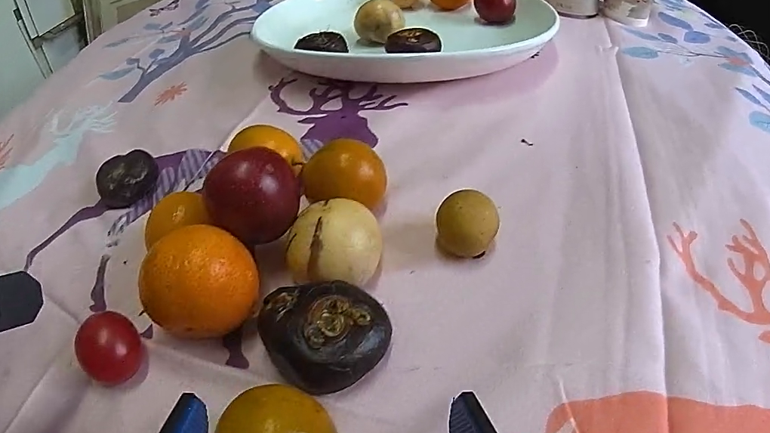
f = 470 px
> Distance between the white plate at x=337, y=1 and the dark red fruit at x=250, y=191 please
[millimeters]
Straight line: 351 millimeters.
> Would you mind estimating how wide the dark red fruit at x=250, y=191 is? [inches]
I'd put it at 1.5 inches.
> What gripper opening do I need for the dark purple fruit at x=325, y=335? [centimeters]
Best guess: 4.3 centimeters.
